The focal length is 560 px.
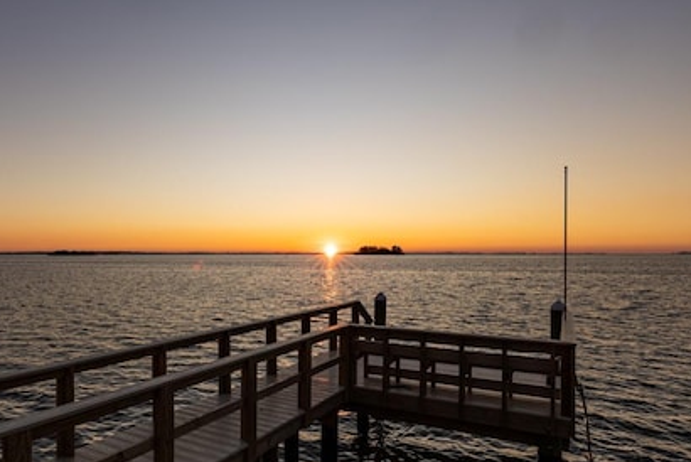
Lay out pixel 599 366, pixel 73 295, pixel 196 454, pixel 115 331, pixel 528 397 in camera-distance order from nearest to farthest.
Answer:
pixel 196 454, pixel 528 397, pixel 599 366, pixel 115 331, pixel 73 295

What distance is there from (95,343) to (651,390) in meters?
24.5

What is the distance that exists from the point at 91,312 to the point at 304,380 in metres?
37.5

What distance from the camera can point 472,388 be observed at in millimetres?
10943

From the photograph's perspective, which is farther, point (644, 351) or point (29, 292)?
point (29, 292)

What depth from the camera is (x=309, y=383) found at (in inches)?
351

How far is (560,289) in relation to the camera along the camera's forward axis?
76492mm

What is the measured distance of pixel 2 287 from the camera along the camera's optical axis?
219ft

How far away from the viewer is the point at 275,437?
8.08m

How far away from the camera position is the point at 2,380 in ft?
17.6

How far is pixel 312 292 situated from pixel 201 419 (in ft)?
210

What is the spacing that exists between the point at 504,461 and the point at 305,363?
7446 millimetres

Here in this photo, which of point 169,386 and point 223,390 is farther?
point 223,390

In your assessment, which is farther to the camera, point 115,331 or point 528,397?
point 115,331

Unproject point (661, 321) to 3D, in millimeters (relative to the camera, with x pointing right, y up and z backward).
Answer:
(21320, -6322, -41144)

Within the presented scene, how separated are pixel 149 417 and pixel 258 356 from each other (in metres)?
8.97

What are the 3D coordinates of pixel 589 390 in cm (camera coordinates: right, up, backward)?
(862, -579, -2110)

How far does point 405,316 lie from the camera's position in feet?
141

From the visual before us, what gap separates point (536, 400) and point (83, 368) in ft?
25.8

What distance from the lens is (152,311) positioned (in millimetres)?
43510

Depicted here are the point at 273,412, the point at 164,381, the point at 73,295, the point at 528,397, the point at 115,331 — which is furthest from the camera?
the point at 73,295

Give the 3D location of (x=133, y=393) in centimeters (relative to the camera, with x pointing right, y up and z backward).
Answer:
(-211, -163, -524)

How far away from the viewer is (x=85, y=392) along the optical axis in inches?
694
